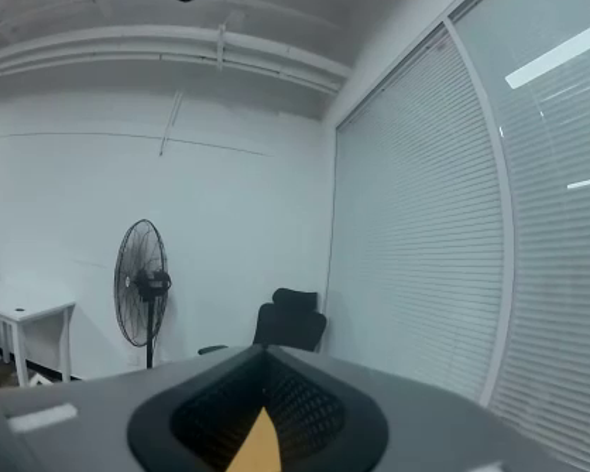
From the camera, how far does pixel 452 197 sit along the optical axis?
72.8cm

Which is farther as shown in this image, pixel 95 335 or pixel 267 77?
pixel 267 77

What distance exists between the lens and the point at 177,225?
145.8 centimetres

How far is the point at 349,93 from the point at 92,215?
2.226 meters

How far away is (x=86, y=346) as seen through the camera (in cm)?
108.8

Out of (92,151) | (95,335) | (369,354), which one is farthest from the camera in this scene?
(92,151)

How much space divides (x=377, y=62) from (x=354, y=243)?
118.1cm

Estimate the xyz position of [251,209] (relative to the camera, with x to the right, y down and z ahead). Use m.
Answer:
(-0.339, -0.210, 1.659)

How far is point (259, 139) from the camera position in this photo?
5.727 ft

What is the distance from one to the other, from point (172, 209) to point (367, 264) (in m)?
1.408

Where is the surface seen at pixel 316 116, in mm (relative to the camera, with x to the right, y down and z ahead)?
(236, -1166, 1962)

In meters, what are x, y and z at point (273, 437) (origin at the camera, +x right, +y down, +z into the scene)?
(-0.046, 0.614, 0.500)

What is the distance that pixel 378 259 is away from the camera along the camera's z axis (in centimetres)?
107.6

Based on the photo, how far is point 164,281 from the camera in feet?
3.862

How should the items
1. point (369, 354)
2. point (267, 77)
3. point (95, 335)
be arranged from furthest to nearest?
point (267, 77) → point (95, 335) → point (369, 354)

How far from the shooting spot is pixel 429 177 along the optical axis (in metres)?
0.834

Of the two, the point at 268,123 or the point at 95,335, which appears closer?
the point at 95,335

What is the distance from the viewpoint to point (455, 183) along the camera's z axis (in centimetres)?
71.8

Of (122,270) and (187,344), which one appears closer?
(122,270)

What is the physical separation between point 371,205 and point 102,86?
2561 mm

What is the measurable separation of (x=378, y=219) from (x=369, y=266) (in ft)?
0.832

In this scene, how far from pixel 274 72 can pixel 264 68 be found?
3.38 inches

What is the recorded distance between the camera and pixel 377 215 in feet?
3.709
